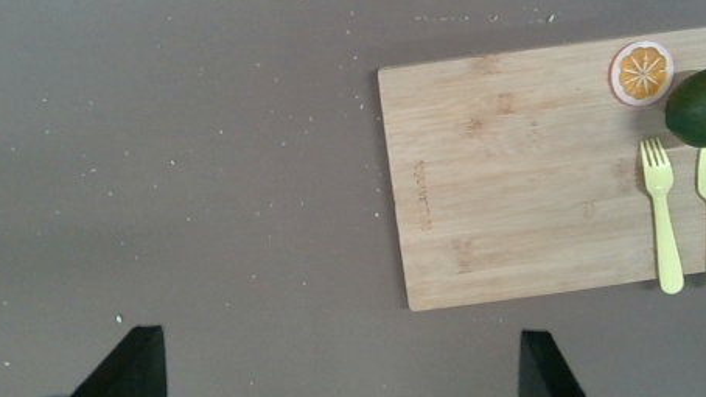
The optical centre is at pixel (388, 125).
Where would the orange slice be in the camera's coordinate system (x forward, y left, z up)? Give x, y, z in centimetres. (53.2, -22.5, 4.4)
